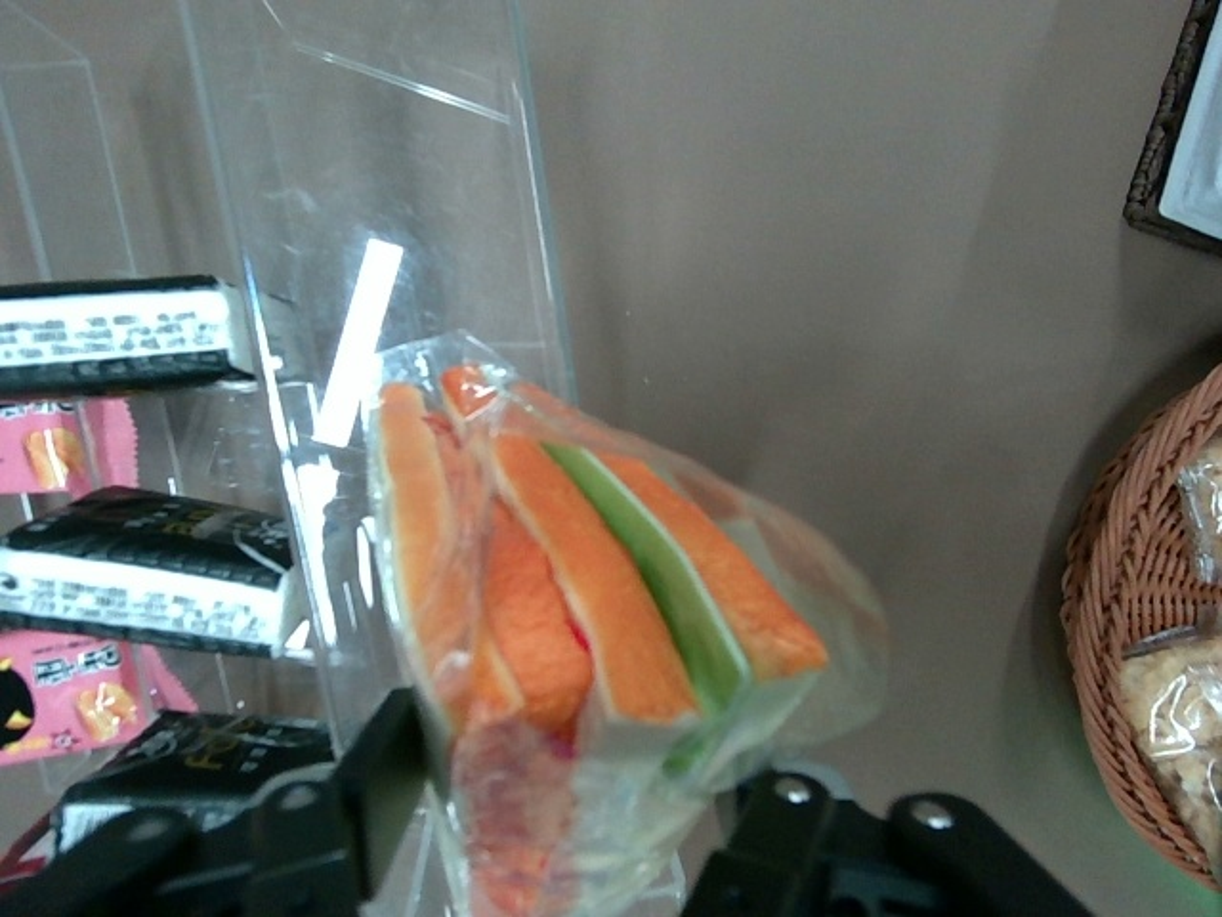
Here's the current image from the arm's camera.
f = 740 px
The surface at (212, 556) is 5.4in above the tabletop.
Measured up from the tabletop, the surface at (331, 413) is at 3.7in.
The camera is 13.4in above the tabletop.
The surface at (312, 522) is 5.0in above the tabletop.
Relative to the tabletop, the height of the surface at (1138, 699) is 1.7in.
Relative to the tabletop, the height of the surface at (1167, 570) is 1.0in.
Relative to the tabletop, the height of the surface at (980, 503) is 0.0in.
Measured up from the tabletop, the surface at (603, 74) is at 0.0in.
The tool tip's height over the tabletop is 7.6in.
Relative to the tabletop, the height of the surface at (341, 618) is 5.2in.
